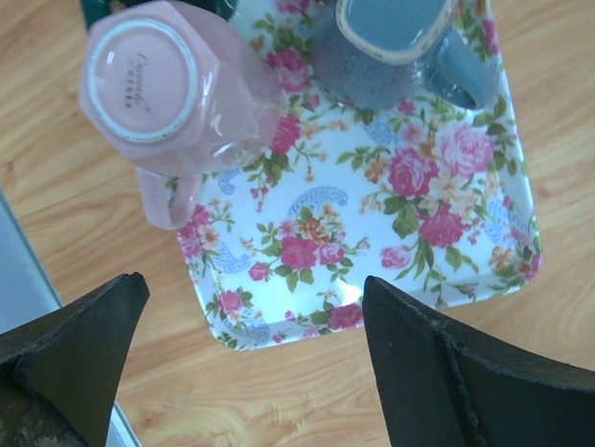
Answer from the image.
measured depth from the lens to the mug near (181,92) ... 6.4 inches
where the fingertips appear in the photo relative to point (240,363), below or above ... above
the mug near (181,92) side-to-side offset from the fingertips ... 1.1 inches left
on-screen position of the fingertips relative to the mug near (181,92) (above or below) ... below
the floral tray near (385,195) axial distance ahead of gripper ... 4.2 inches
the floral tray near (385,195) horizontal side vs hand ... right
